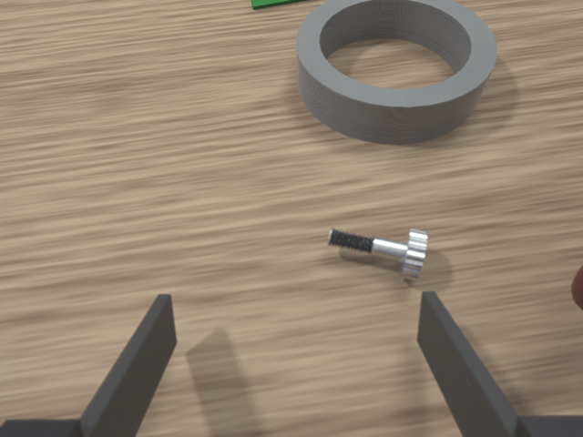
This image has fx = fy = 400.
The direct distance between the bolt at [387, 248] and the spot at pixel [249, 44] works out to 16.5 cm.
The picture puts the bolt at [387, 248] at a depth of 15.1 cm.
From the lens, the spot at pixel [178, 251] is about 16.8 cm away.
